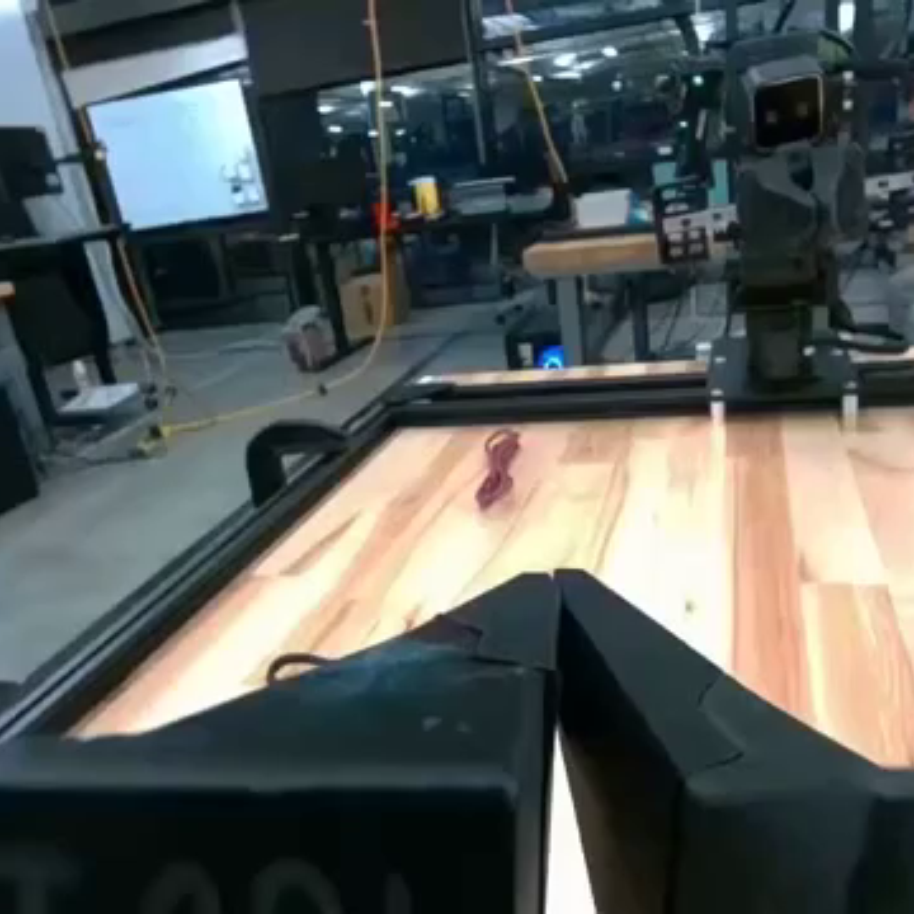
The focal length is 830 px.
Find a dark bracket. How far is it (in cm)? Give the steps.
Location: (295, 435)
Edges: (249, 476), (327, 424)
Size in the image = √((327 - 249)² + (476 - 424)²) = 94 px
Physical size ≈ 8.6 cm
Depth = focal length · physical size / size in the image = 830 · 8.6 / 94 = 75.9 cm
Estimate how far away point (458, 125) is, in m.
4.208
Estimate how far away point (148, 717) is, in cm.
42.7
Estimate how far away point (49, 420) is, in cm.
386.4
